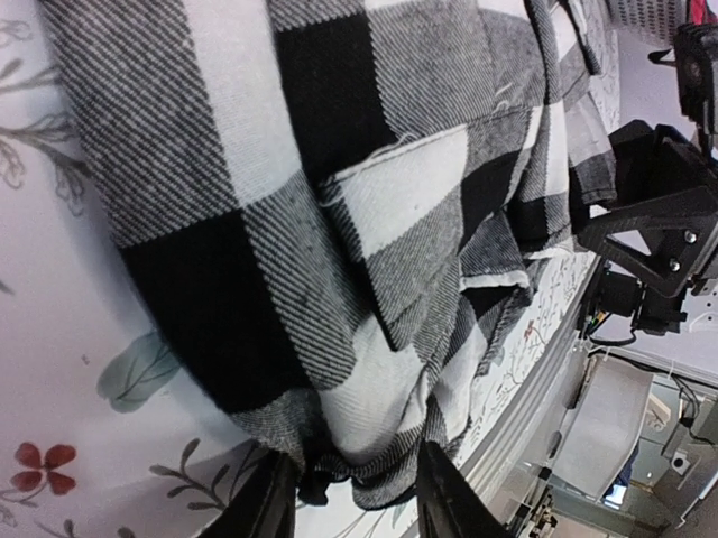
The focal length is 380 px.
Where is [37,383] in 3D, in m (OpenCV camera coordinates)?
(-0.056, 0.021, 0.049)

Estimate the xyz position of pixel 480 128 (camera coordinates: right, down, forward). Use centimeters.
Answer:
(3.4, -3.6, 9.5)

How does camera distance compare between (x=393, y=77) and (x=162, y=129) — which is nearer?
(x=162, y=129)

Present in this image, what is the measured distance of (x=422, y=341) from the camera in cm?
10.0

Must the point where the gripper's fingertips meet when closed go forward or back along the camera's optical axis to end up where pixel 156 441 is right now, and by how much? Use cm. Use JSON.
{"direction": "back", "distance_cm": 2.5}

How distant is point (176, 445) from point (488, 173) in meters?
0.11

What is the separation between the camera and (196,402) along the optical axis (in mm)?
75

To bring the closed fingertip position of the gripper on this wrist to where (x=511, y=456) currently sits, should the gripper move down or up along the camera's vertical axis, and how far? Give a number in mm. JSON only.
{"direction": "down", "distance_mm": 140}

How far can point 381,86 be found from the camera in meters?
0.07

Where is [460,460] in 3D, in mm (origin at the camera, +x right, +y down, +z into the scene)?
(66, 123, 213)

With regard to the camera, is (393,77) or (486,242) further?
(486,242)

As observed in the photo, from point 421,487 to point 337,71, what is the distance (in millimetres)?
96

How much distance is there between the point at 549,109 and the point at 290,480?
0.14 meters

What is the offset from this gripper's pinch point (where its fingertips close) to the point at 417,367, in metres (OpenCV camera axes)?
(0.017, -0.024, 0.007)

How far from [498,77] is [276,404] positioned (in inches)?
4.00

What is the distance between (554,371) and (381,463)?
1.232ft

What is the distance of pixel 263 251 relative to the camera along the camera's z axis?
6.2 cm

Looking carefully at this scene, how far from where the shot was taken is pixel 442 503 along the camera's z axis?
0.211 feet

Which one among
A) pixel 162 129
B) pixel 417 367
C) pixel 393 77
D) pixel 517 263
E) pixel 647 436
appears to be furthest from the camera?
pixel 647 436

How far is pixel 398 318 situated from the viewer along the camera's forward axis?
0.09 meters

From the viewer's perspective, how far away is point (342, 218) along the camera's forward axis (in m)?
0.07

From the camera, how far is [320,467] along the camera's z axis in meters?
0.09

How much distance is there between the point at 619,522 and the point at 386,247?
4.65 meters

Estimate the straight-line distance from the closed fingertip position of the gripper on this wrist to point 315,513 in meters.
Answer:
0.05

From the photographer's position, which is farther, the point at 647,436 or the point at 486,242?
the point at 647,436

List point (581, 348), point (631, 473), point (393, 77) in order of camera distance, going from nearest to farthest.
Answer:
point (393, 77) < point (581, 348) < point (631, 473)

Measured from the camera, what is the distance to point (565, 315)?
1.210 feet
